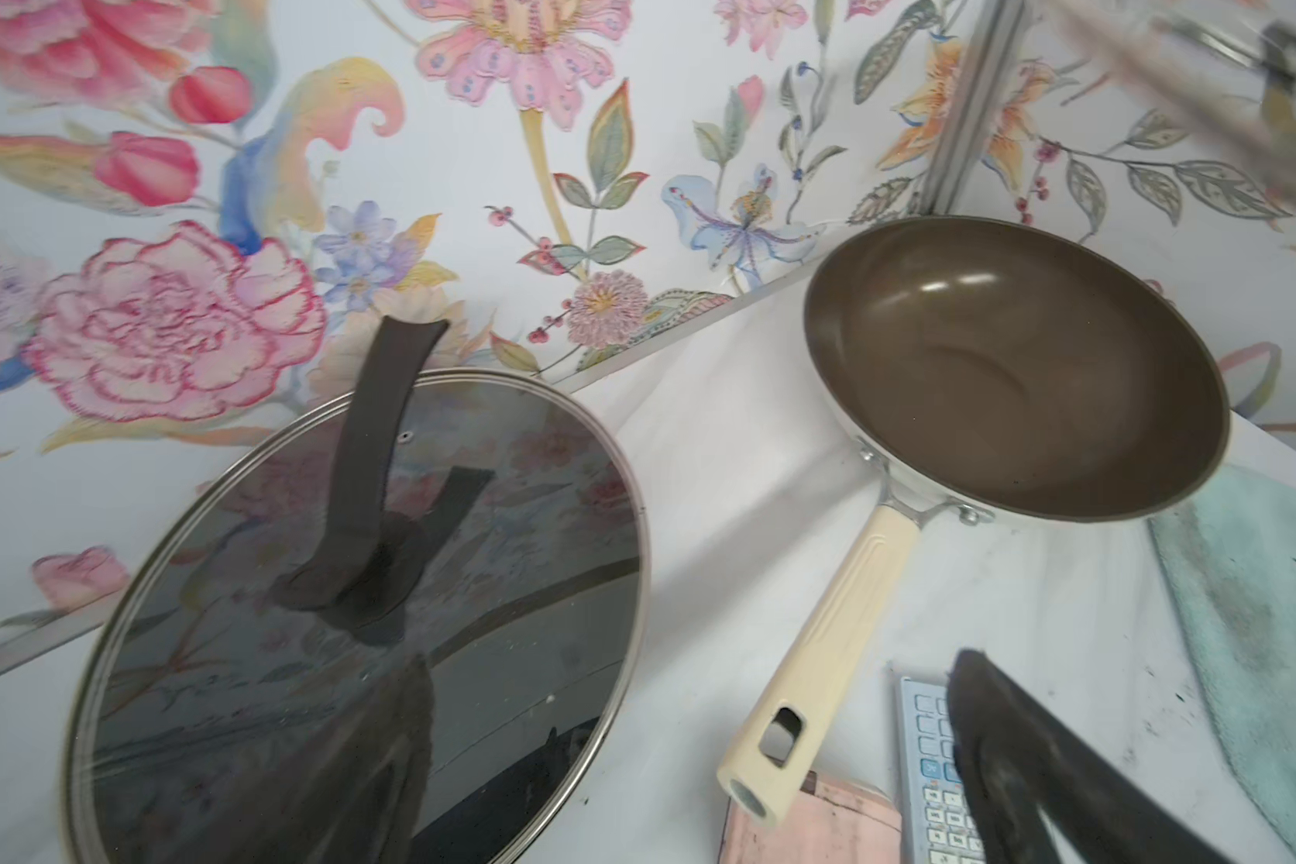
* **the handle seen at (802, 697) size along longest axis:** 17.0 centimeters
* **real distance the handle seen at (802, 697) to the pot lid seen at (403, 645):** 22.3 centimeters
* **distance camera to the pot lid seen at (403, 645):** 29.6 centimeters
